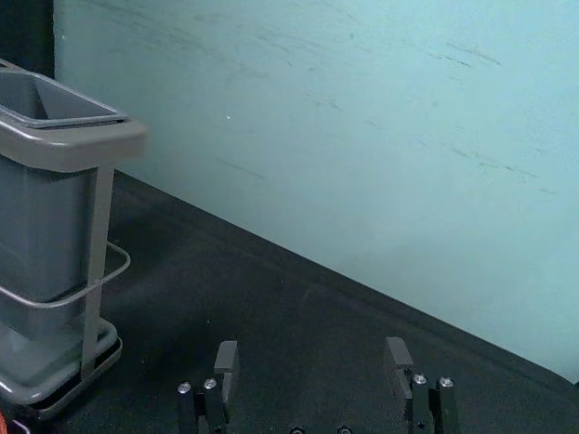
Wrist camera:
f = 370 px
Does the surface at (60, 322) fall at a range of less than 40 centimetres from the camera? yes
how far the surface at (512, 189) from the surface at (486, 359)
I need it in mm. about 347 millimetres
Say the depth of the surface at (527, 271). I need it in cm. about 64.9 centimetres
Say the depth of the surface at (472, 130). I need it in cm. about 59.5 centimetres
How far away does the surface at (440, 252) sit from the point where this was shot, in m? about 0.683 metres
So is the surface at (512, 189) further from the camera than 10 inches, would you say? yes
